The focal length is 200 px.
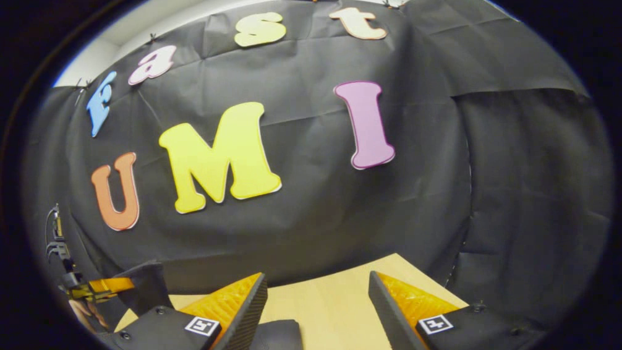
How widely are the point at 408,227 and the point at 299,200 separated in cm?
43.4

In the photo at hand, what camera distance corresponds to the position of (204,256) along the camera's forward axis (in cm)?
52.1

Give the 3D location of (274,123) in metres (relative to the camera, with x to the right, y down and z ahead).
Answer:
(-0.108, -0.173, 0.562)

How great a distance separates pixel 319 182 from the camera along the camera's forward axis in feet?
1.838

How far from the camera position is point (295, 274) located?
576 millimetres

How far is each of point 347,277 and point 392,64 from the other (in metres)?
0.911

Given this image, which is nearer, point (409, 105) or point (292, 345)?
point (292, 345)

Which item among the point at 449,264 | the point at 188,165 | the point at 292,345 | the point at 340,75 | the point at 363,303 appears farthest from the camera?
the point at 449,264

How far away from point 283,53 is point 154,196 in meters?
0.718

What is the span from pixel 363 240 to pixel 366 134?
394 millimetres

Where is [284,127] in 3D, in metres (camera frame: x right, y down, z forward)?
(-0.079, -0.161, 0.565)

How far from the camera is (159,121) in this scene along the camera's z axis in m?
0.504

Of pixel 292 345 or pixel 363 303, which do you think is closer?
pixel 292 345

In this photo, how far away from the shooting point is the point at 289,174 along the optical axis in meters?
0.555

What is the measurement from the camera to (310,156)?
56.3cm

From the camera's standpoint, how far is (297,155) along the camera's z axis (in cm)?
56.2

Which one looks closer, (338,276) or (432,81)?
(338,276)

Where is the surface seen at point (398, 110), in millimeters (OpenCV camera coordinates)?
(309, -272, 630)

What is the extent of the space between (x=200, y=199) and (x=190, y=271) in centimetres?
30.3

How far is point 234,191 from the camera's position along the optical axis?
534mm

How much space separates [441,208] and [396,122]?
16.65 inches

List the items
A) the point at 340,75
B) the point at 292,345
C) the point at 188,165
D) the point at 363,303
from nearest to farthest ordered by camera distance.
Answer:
the point at 292,345
the point at 363,303
the point at 188,165
the point at 340,75

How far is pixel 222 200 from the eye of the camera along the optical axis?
0.532 metres
